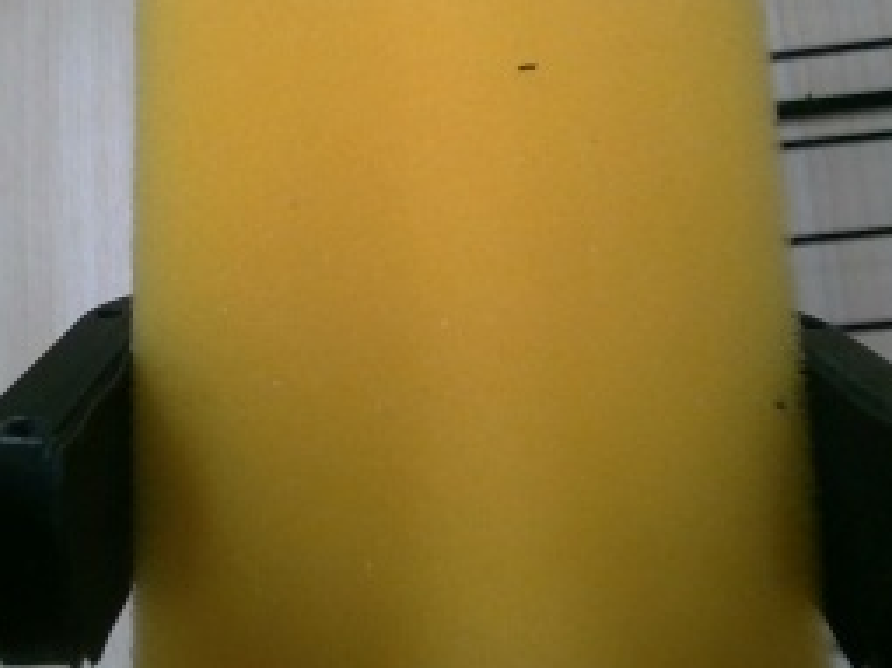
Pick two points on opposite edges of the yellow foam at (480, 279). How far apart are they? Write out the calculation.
Actual size ≈ 6.1 cm
Edges: (134, 279), (785, 279)
Size in pixels = 785 − 134 = 651 px
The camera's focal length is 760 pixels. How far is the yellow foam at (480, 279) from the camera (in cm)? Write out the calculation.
Depth = focal length × actual size ÷ size in pixels = 760 × 6.1 ÷ 651 = 7.1 cm
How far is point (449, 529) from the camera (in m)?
0.065
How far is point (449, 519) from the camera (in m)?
0.065
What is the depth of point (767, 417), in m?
0.068
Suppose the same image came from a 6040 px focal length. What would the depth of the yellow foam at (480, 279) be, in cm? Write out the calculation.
Depth = focal length × actual size ÷ size in pixels = 6040 × 6.1 ÷ 651 = 56.6 cm
